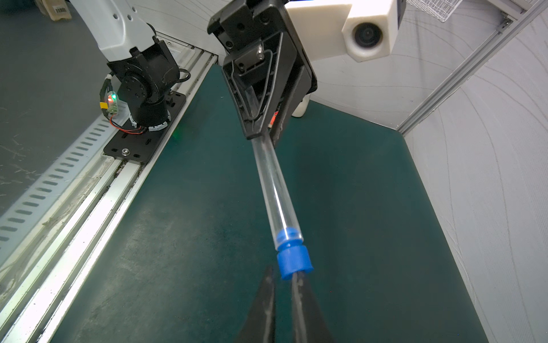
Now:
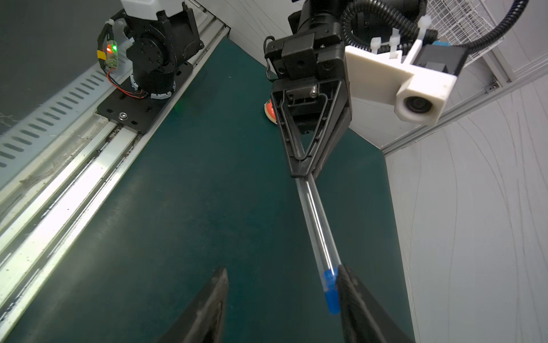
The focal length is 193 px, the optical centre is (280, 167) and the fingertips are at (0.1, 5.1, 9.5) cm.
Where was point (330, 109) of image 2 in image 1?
[276, 63]
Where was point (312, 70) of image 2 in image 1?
[255, 31]
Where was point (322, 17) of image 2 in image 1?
out of view
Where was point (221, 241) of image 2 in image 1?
[230, 250]
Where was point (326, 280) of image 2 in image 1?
[278, 241]
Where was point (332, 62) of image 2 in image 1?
[268, 13]
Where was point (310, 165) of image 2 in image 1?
[263, 122]
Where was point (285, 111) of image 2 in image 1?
[237, 80]
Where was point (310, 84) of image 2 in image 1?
[254, 45]
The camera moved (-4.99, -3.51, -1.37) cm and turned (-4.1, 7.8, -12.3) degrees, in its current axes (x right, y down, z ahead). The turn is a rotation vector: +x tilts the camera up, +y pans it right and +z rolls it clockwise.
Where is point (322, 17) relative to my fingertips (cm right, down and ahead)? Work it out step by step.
Same point in image 1: out of view, so can't triangulate
Depth by eye ≈ 18.4 cm
Right of the camera ≈ 4.0 cm
Down from the camera ≈ -13.4 cm
From the fingertips = (right, down, depth) − fingertips = (4.0, -13.4, 18.4) − (0.1, 5.1, 9.5) = (3.9, -18.5, 8.9) cm
Between the fingers? no
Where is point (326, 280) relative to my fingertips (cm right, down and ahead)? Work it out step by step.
Same point in image 1: (278, 241)
Lens distortion: small
Without the rotation = (278, 241) rotated by (4.1, -7.8, 12.3) degrees = (238, 222)
Shift in x = 238 − 326 = -88 px
Pixels from centre = 238 − 280 = -42 px
Depth = (focal length × move right − pixels from centre × move ahead) ÷ shift = (193 × (-4.99) − (-42) × (-1.37)) ÷ (-88) = (-963.07 − 57.54) ÷ (-88) = -1020.61 ÷ (-88) = 11.6 cm
Right of the camera ≈ 2.7 cm
Down from the camera ≈ 6.4 cm
From the fingertips = (right, down, depth) − fingertips = (2.7, 6.4, 11.6) − (0.1, 5.1, 9.5) = (2.6, 1.3, 2.1) cm
Between the fingers? no
